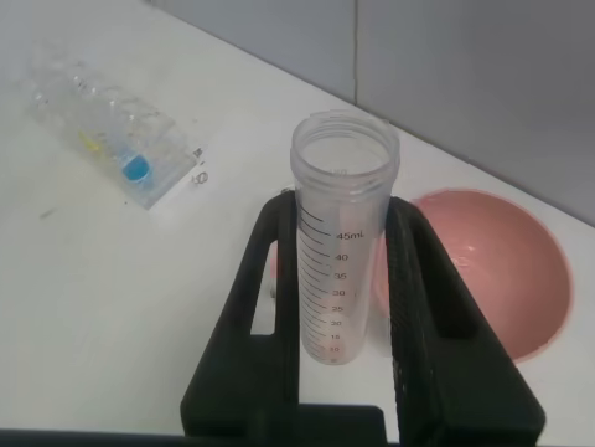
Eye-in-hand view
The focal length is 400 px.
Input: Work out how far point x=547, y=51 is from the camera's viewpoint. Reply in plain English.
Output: It's 30.3 cm away.
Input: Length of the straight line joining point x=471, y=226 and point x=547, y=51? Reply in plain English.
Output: Somewhere around 15.0 cm.
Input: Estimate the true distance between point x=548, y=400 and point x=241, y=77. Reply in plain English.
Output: Just about 50.5 cm.
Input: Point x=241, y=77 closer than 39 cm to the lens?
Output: No.
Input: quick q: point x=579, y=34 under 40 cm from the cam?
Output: Yes.
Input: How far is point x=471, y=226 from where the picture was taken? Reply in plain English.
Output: It's about 36.1 cm away.
